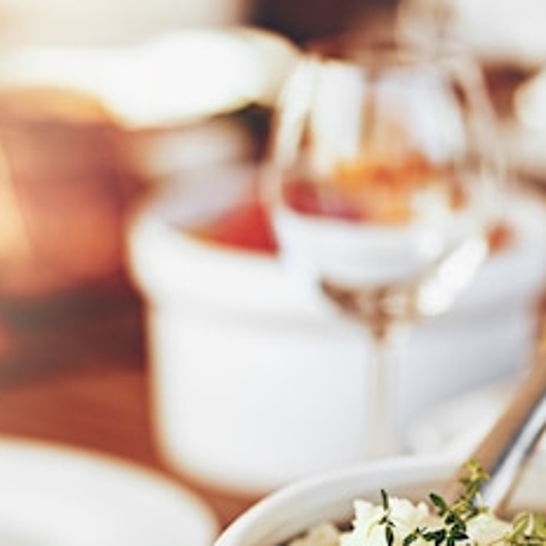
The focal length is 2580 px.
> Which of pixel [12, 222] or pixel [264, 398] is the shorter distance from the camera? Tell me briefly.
pixel [264, 398]
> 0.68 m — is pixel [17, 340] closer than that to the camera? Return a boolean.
false
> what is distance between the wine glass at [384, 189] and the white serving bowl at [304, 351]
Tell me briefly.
~0.080 m
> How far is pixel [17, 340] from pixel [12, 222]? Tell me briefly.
Approximately 0.056 m.
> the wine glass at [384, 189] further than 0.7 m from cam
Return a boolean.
true
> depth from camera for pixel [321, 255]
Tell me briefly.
Looks like 0.936 m.
